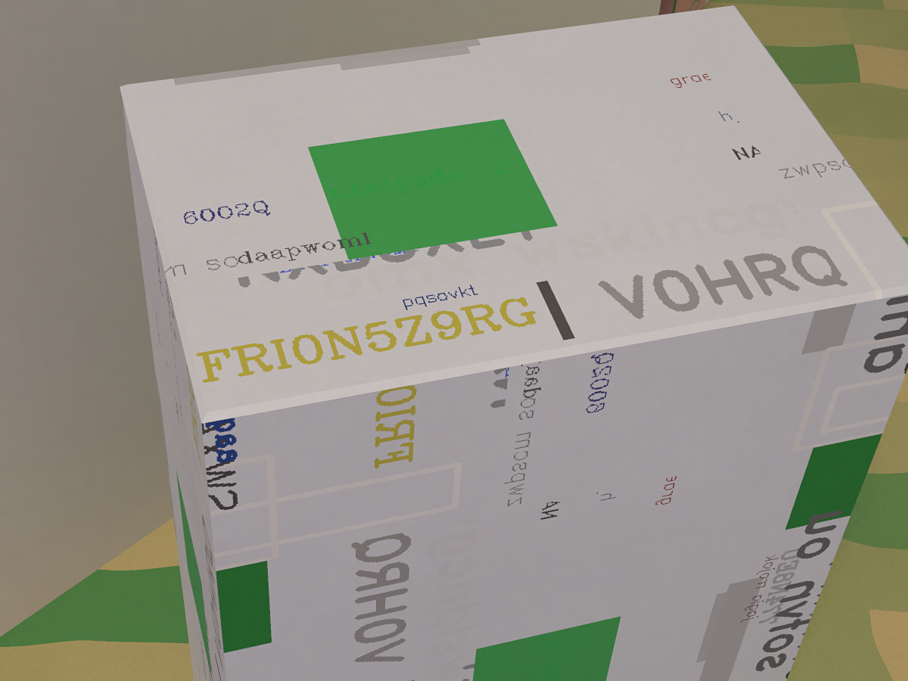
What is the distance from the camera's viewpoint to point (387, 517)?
0.638 ft

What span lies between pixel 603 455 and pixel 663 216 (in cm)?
3.2

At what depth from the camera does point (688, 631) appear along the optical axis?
0.24 metres

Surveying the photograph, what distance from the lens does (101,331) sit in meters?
0.30

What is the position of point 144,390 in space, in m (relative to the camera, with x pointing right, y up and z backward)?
(-0.064, -0.010, -0.322)

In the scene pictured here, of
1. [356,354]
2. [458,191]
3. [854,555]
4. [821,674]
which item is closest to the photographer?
[356,354]

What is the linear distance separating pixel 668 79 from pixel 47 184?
113 mm

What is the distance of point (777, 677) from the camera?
10.15 inches

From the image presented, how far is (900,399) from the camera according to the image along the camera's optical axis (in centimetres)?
39.5

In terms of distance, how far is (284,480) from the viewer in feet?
0.60

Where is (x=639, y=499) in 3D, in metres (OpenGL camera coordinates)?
(0.025, -0.021, -0.208)

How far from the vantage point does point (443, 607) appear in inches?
8.38

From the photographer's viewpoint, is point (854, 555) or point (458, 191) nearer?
point (458, 191)

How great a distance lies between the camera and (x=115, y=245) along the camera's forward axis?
0.29m

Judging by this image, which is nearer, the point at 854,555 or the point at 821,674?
the point at 821,674

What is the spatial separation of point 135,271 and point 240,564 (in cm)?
11.9

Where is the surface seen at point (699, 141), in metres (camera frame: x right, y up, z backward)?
(0.033, 0.027, -0.210)

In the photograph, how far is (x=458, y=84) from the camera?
216 millimetres

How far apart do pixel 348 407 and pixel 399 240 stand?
0.086 ft

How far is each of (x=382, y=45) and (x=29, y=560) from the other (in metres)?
0.13

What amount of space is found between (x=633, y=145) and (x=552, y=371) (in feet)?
0.14

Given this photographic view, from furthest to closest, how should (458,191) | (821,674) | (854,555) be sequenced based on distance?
(854,555) → (821,674) → (458,191)

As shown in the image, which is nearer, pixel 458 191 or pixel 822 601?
pixel 458 191
